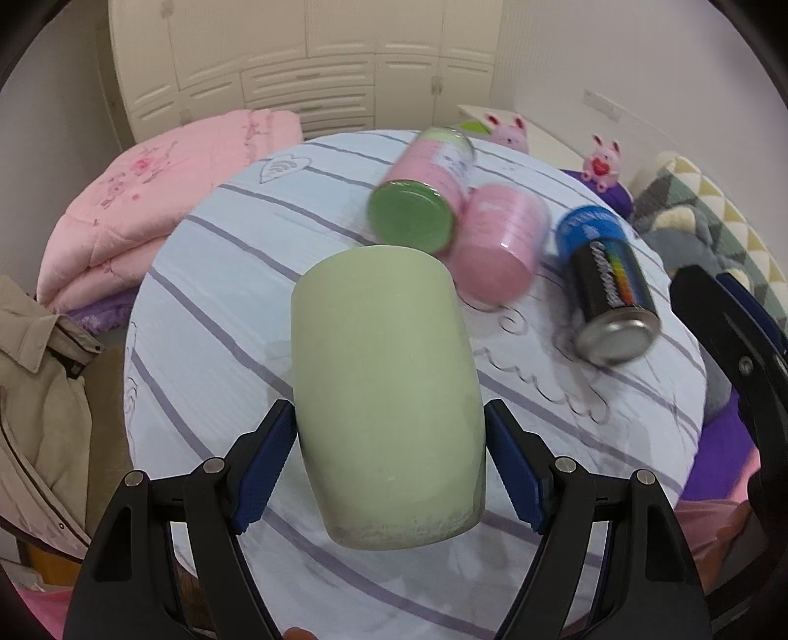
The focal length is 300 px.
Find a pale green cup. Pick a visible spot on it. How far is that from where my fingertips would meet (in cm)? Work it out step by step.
Where the fingertips would meet: at (387, 403), depth: about 13.1 cm
Pale green cup: at (384, 389), depth: about 9.1 cm
Forward = object depth - fingertip depth = 9.1 - 13.1 = -4.0 cm
Right of the fingertips: about -0.1 cm
Down from the fingertips: about -1.5 cm
Total distance = sqrt(forward^2 + right^2 + down^2) = sqrt((-4.0)^2 + (-0.1)^2 + (-1.5)^2) = 4.3 cm
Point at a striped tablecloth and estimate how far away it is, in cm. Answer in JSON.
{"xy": [222, 276], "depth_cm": 21.1}
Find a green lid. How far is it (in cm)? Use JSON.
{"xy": [419, 197], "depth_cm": 18.7}
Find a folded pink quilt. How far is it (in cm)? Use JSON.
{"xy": [148, 197], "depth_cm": 57.4}
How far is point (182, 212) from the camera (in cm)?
58.1
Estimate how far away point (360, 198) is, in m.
0.27
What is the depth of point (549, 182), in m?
0.32
